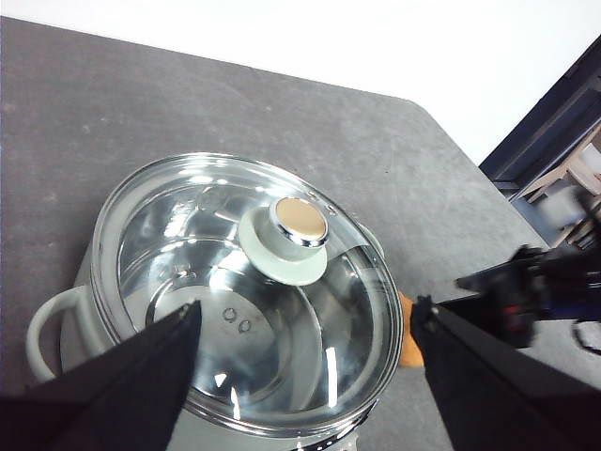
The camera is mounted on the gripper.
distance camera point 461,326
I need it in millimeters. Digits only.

108

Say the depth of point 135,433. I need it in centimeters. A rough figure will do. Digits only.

9

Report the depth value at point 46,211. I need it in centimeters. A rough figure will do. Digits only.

43

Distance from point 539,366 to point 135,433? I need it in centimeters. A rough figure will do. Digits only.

9

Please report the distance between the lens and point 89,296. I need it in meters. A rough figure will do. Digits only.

0.25

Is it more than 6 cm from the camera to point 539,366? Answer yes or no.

Yes

